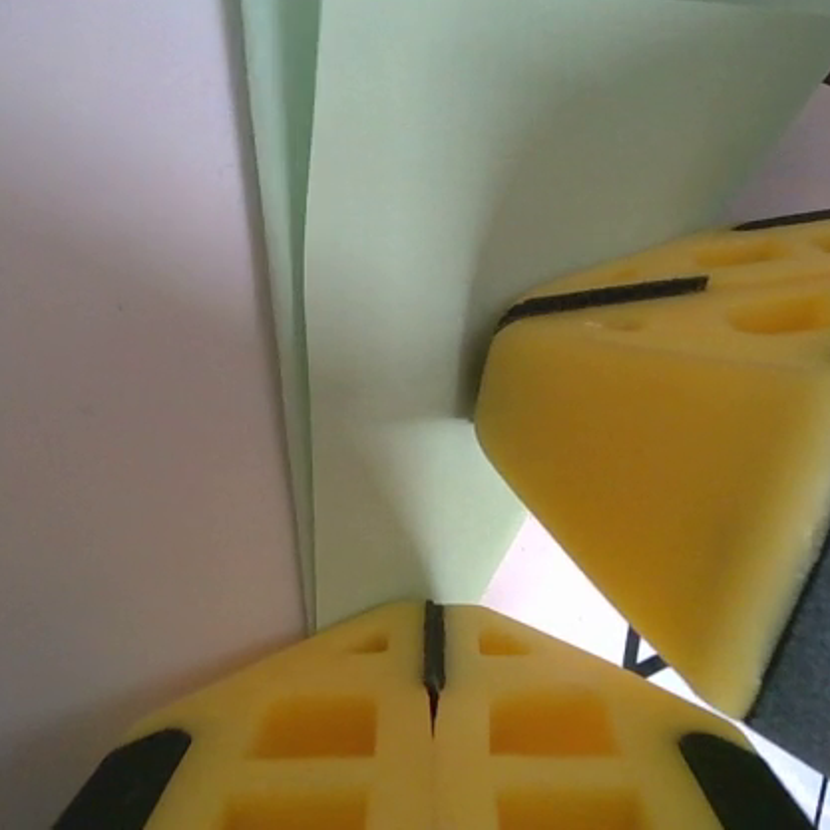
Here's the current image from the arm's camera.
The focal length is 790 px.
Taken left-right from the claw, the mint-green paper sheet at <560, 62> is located 14 millimeters to the right.
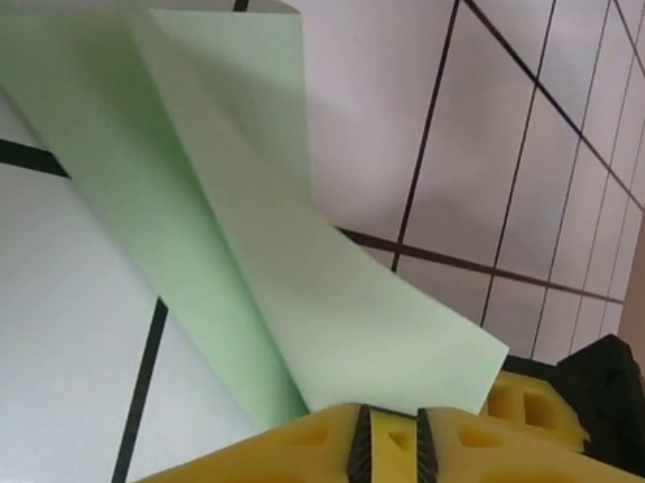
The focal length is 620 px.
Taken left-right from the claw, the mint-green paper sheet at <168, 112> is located 47 millimeters to the left.
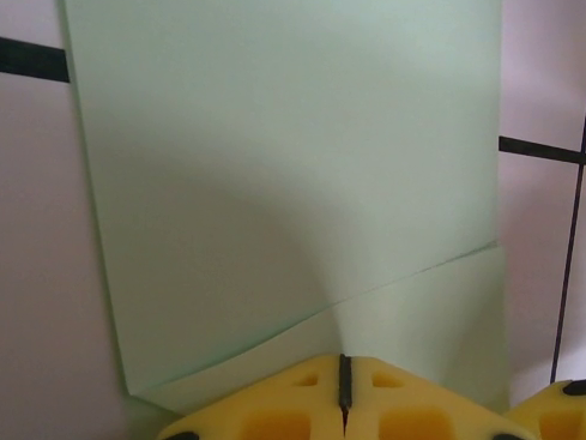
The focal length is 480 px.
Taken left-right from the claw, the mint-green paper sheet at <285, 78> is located 10 millimeters to the left.
